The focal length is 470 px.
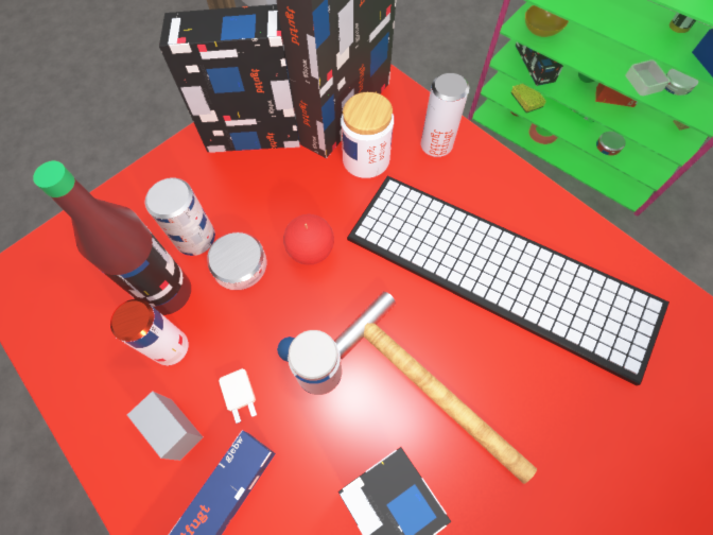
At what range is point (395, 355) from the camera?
2.064 feet

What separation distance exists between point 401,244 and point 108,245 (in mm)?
401

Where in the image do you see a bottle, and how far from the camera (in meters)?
(117,242), 0.500 meters

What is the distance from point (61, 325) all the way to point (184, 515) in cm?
34.3

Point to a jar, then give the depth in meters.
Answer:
(315,362), 0.543 meters

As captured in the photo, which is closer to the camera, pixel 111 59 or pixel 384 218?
pixel 384 218

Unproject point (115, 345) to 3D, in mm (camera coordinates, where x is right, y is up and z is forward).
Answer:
(-352, -114, 657)

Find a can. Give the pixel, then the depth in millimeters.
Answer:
[180, 216], 615 millimeters

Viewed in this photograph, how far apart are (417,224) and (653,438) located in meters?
0.407

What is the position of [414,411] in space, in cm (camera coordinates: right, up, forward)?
(7.5, -18.9, 62.3)

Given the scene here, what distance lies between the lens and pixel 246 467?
21.85 inches

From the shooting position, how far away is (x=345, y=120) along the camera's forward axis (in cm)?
67.9

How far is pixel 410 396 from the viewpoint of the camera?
631 millimetres

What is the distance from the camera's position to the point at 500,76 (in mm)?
1883

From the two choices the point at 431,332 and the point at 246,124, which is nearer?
the point at 431,332

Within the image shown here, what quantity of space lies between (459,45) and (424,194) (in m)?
1.705

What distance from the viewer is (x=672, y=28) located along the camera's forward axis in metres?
1.399

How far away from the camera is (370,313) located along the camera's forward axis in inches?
25.64

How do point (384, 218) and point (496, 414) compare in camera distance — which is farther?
point (384, 218)

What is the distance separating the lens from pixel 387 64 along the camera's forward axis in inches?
31.82
